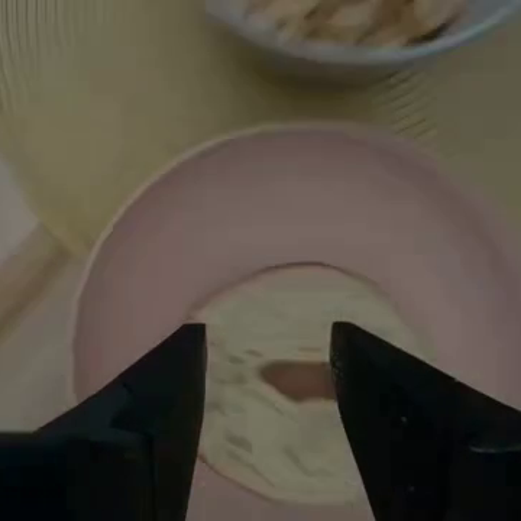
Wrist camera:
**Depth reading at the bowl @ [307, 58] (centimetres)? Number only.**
16.8

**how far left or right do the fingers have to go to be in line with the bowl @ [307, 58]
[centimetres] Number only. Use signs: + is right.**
+1.7

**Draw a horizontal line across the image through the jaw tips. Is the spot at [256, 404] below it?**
yes

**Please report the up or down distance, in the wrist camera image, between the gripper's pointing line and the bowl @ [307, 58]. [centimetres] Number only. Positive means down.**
-6.8

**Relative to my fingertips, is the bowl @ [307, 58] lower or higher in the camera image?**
higher

